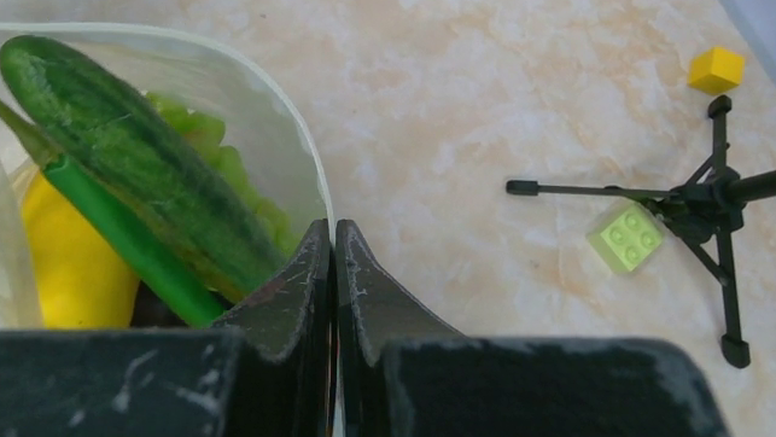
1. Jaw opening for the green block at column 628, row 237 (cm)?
4.4 cm.
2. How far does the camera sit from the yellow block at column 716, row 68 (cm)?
39.5 cm.
